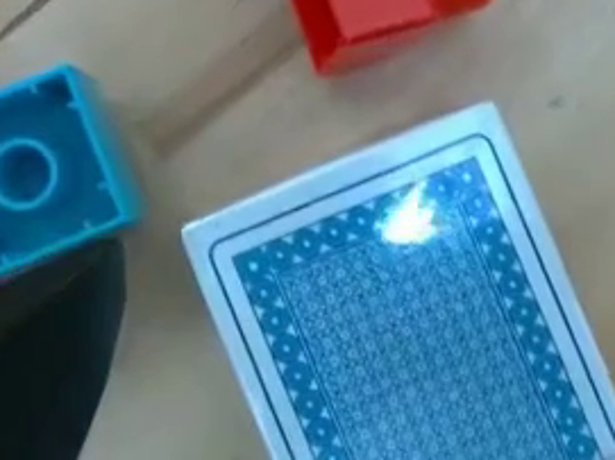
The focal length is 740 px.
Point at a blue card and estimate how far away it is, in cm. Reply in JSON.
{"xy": [420, 331], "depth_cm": 13.9}
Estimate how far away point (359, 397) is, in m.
0.138
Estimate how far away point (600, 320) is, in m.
0.158
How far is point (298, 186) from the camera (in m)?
0.140
